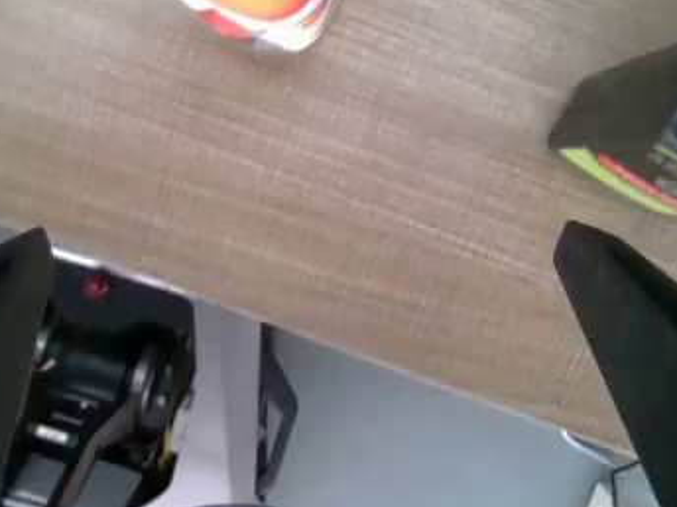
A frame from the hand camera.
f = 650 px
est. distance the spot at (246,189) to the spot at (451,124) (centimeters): 9.3
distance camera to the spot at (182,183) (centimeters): 28.8
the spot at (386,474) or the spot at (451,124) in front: spot at (451,124)
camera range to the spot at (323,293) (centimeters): 29.7
